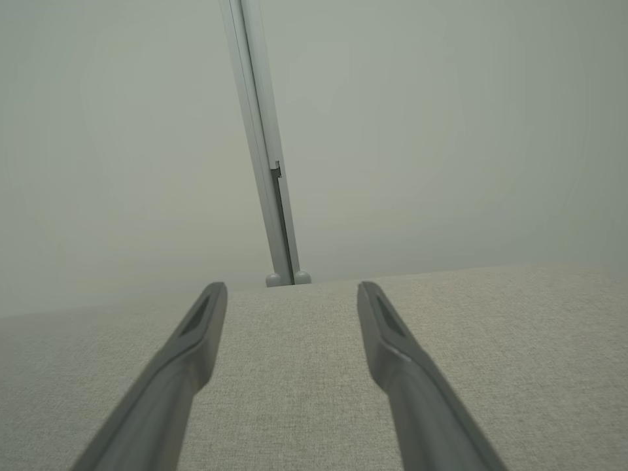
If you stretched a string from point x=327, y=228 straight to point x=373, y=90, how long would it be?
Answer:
11.2 in.
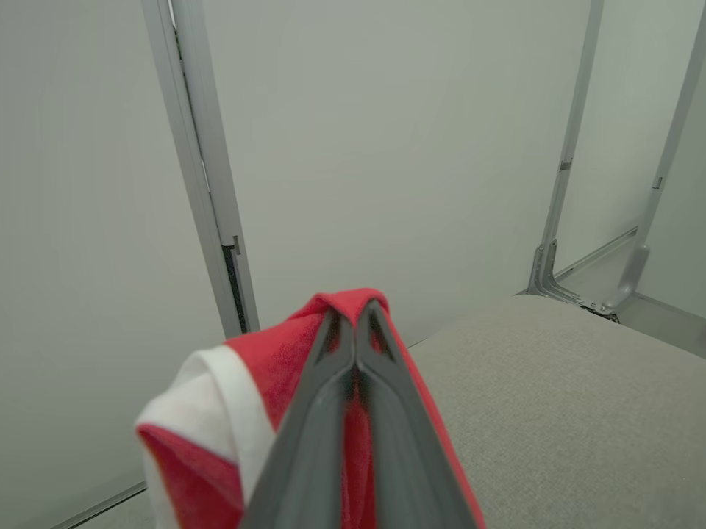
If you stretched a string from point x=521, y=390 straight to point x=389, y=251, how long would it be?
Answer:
15.8 in.
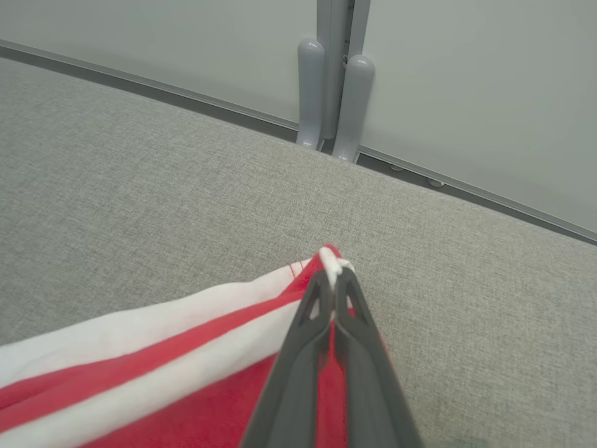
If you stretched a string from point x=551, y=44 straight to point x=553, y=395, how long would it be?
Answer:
13.5 in.
